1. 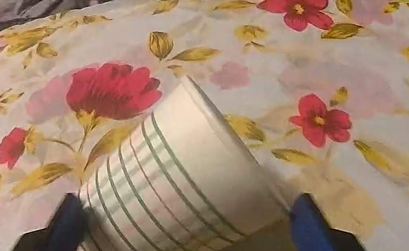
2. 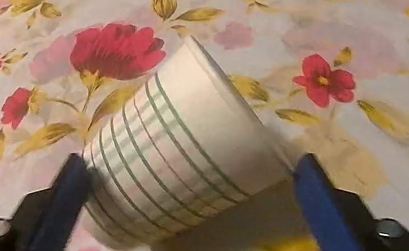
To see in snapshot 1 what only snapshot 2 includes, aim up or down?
down
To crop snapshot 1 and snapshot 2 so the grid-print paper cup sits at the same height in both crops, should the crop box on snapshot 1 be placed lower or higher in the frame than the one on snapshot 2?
lower
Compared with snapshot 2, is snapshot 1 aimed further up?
yes
